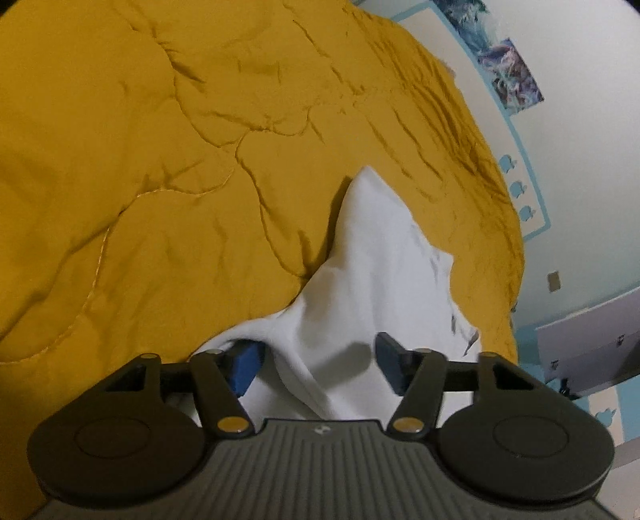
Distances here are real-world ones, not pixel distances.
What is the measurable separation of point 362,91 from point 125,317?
58.0 cm

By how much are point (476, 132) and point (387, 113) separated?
3.044 ft

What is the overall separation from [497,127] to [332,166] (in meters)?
1.70

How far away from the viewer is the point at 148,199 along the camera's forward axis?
12.3cm

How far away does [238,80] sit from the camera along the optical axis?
0.659 feet

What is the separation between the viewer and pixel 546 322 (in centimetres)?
196.2

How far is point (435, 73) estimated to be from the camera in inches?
44.10

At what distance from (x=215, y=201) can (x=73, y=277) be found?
91 millimetres

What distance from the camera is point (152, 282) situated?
115mm

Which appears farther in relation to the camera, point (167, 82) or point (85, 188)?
point (167, 82)

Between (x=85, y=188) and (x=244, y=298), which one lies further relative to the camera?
(x=244, y=298)

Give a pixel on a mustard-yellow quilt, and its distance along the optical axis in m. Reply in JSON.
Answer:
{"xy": [160, 160], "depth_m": 0.131}

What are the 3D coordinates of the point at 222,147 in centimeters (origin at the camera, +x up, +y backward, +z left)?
(7.9, -17.5, 6.5)

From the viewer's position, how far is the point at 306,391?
5.76 inches

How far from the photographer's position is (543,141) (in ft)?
4.43

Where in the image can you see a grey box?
[592,348]

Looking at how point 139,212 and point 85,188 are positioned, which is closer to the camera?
point 85,188

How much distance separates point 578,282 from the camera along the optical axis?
1678 mm

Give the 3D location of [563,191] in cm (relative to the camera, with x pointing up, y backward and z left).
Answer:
(50.9, -143.8, -156.9)
